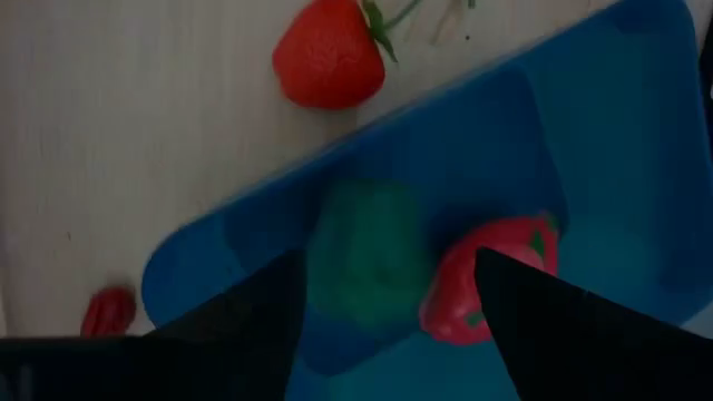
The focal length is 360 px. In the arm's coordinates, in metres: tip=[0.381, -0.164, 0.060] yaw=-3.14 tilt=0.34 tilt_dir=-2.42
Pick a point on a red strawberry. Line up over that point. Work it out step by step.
Red strawberry: pixel (329, 56)
Spot straight below the gripper: (367, 246)
Gap right in the image ≈ -0.014 m
Gap up in the image ≈ 0.067 m
Image right, in the arm's axes = (cos(yaw), sin(yaw)) = (cos(-3.14), sin(-3.14)) = (-1.000, -0.002)
Image up, in the arm's axes = (-sin(yaw), cos(yaw)) = (0.002, -1.000)
Move = gap right × image right + gap up × image up = -0.014 × (-1.000, -0.002) + 0.067 × (0.002, -1.000) = (0.014, -0.067) m
Goal = tip + move = (0.381, -0.164) + (0.014, -0.067) = (0.395, -0.231) m
Distance to move = √(0.014² + (-0.067)²) = 0.068 m
Lined up to begin with (within 0.02 m)? 0.068 ≥ 0.02, so no
